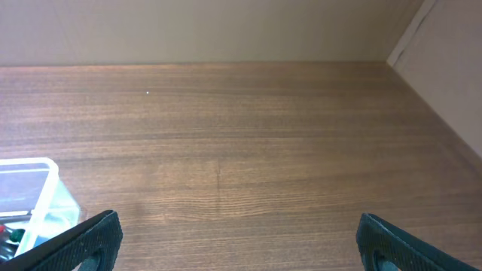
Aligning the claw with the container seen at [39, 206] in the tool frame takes 19 cm left and 9 cm down.
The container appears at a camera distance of 23 cm.
